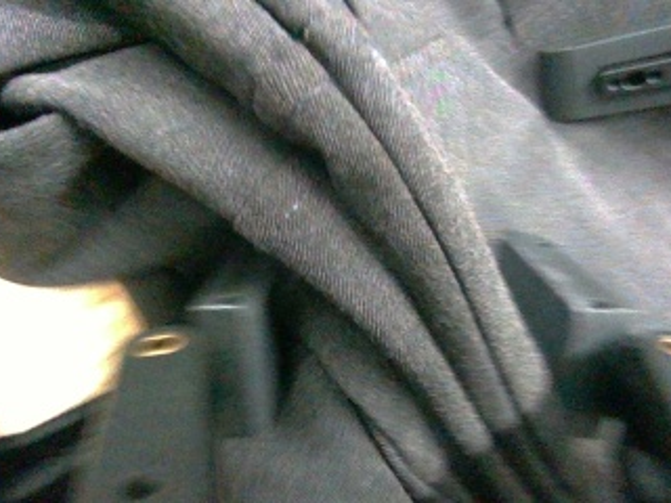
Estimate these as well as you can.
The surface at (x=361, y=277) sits 7.6 centimeters from the camera.
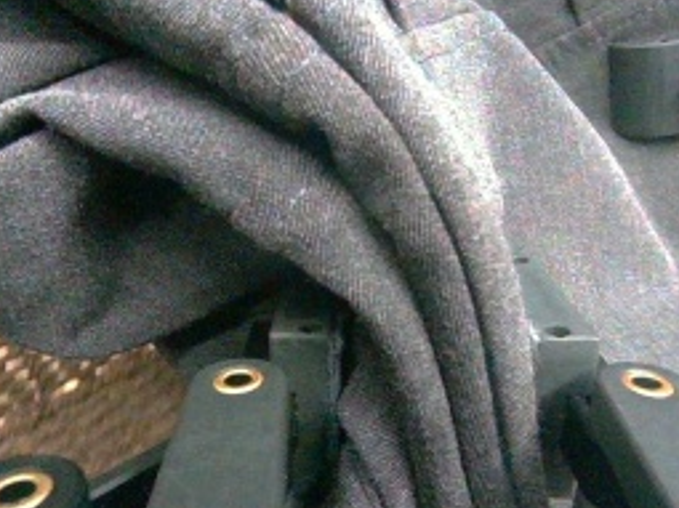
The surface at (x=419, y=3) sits 12.2 centimeters from the camera.
